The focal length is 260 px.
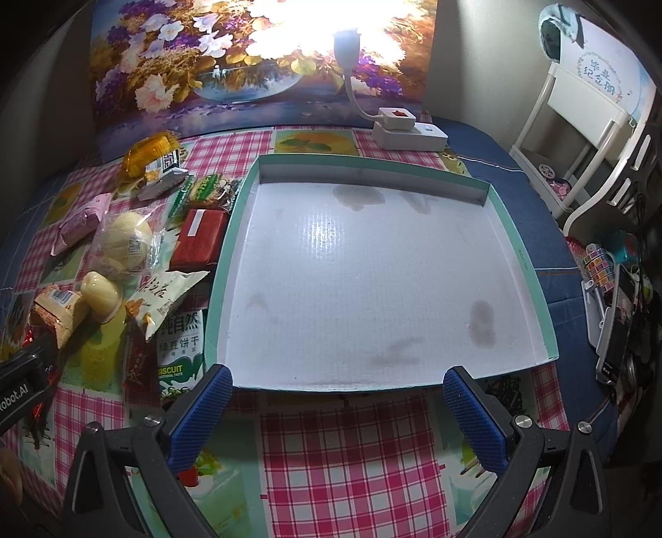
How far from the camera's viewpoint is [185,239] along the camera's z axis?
0.189m

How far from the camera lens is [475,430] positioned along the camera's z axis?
7.0cm

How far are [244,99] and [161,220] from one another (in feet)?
0.748

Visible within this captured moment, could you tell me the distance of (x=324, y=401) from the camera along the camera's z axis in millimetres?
166

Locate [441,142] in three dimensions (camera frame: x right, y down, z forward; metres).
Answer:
(0.167, -0.234, 0.325)

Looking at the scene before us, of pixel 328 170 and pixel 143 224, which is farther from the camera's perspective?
pixel 328 170

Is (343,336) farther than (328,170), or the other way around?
(328,170)

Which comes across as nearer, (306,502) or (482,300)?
(306,502)

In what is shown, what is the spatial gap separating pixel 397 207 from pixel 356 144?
0.459ft

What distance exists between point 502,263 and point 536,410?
0.164 meters

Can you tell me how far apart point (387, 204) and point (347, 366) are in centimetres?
17.4

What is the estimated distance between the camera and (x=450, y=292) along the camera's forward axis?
21.4 cm

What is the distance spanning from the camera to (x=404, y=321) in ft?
0.645

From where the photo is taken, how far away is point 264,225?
0.751ft

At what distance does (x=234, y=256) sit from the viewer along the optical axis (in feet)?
0.644

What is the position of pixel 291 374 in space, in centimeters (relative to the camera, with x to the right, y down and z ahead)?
(-3.1, 5.8, 17.0)

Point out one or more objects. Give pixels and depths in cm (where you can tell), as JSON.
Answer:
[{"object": "flower painting", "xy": [255, 61]}, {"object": "white power strip", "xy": [407, 130], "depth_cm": 30.4}, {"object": "bare white tray", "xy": [523, 255], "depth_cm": 23.3}]

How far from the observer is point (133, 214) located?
0.184 meters
